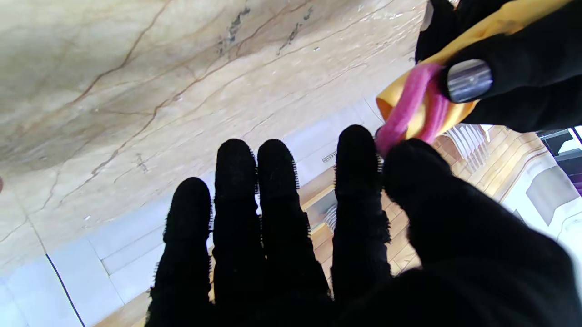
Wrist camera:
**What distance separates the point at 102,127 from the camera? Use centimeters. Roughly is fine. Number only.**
15

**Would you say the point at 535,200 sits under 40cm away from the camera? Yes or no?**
No.

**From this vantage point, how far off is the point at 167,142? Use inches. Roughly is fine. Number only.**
9

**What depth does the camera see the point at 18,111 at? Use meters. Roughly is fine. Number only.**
0.11

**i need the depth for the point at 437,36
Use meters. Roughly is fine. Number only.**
0.11

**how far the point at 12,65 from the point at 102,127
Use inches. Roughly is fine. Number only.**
3

